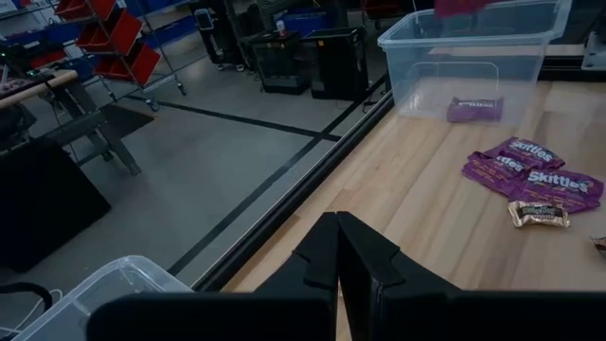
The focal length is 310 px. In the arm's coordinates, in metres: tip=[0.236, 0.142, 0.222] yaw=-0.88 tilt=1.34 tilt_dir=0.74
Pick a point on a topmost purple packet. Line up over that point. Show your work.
Topmost purple packet: at (521, 150)
Spot straight below the gripper: below the image
Error right in the image ≈ 0.259 m
Error up in the image ≈ 0.291 m
Image right, in the arm's axes = (cos(yaw), sin(yaw)) = (cos(-0.88), sin(-0.88)) = (0.637, -0.771)
Image up, in the arm's axes = (-sin(yaw), cos(yaw)) = (0.771, 0.637)
Move = error right × image right + error up × image up = 0.259 × (0.637, -0.771) + 0.291 × (0.771, 0.637) = (0.389, -0.014) m
Goal = tip + move = (0.236, 0.142) + (0.389, -0.014) = (0.625, 0.128) m
Length of the move = √(0.389² + (-0.014)²) = 0.389 m
Lined up already (within 0.02 m)? 0.389 ≥ 0.02, so no
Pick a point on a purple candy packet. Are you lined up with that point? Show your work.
Purple candy packet: at (499, 171)
Spot straight below the gripper: below the image
Error right in the image ≈ 0.215 m
Error up in the image ≈ 0.260 m
Image right, in the arm's axes = (cos(yaw), sin(yaw)) = (cos(-0.88), sin(-0.88)) = (0.637, -0.771)
Image up, in the arm's axes = (-sin(yaw), cos(yaw)) = (0.771, 0.637)
Move = error right × image right + error up × image up = 0.215 × (0.637, -0.771) + 0.260 × (0.771, 0.637) = (0.337, 0.000) m
Goal = tip + move = (0.236, 0.142) + (0.337, 0.000) = (0.573, 0.142) m
Length of the move = √(0.337² + 0.000²) = 0.337 m
Lined up (within 0.02 m)? 0.337 ≥ 0.02, so no
